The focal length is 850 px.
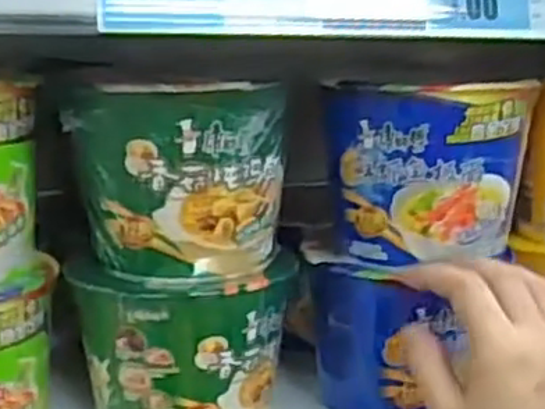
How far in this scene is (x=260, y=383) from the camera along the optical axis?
1.609ft

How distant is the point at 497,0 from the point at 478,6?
11mm

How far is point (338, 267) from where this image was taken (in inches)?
19.67

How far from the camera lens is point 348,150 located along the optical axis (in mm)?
489

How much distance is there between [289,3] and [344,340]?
0.702 feet

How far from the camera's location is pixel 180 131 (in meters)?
0.439

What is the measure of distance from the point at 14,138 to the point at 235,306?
0.148 metres

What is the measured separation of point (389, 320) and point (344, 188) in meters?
0.083

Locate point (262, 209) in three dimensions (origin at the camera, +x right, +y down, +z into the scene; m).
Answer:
(-0.005, 0.004, 0.479)

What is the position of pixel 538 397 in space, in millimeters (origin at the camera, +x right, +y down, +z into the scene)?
(120, 87, 372)

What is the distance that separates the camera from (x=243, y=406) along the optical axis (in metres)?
0.482

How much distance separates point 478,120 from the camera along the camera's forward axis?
461mm

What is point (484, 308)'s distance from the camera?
39.2cm

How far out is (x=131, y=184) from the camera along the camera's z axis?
0.450 m

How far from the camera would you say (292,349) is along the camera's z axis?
0.618m

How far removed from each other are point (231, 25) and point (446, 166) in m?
0.148

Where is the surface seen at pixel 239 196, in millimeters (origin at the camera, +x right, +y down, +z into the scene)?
(-17, -3, 462)

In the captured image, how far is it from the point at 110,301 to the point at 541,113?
287 mm
